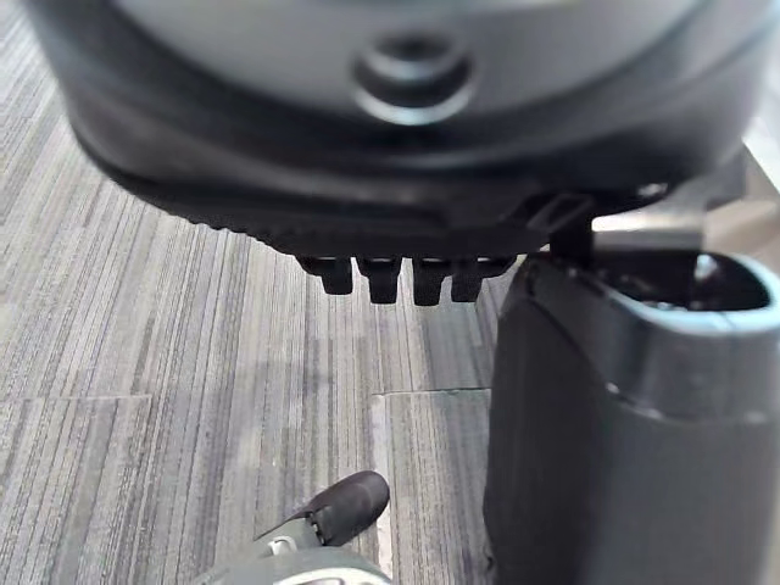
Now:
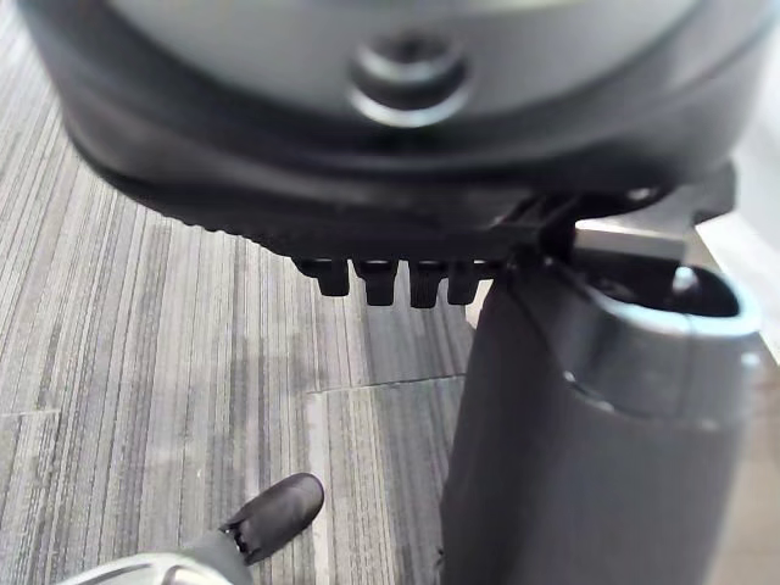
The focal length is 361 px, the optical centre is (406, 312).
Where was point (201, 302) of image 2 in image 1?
[277, 304]
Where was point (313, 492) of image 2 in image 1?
[379, 490]
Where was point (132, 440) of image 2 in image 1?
[215, 427]
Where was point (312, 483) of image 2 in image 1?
[377, 480]
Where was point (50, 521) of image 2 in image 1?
[140, 498]
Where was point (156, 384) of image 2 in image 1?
[237, 377]
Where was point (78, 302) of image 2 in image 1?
[170, 299]
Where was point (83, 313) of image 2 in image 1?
[174, 309]
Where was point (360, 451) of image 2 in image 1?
[421, 453]
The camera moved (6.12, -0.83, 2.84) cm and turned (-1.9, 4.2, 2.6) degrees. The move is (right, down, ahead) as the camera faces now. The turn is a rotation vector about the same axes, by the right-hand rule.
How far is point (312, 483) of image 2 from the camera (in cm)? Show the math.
Same point in image 1: (377, 480)
Lens distortion: small
Corrected for the turn = (377, 480) rotated by (1.9, -4.2, -2.6) degrees = (358, 469)
Parallax in x = 358 - 312 = 46 px
Pixels from centre = 358 - 406 = -48 px
Depth = (focal length * move right - pixels from centre * move ahead) / parallax = (361 * 6.12 - (-48) * 2.84) / 46 = (2209.32 - (-136.32)) / 46 = 2345.64 / 46 = 51.0 cm
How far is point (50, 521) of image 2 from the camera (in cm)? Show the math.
Same point in image 1: (140, 498)
Lens distortion: too large to triangulate
Depth by eye ~ 44.7 cm
